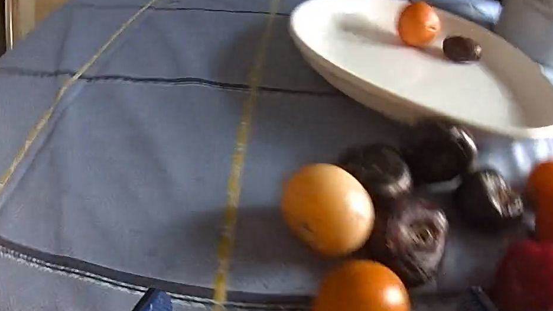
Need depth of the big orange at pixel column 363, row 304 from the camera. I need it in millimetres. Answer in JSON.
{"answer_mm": 121}
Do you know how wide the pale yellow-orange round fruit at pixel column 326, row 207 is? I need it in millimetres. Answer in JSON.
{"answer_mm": 42}
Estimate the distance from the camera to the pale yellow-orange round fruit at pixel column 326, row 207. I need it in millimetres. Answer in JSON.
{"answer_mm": 147}
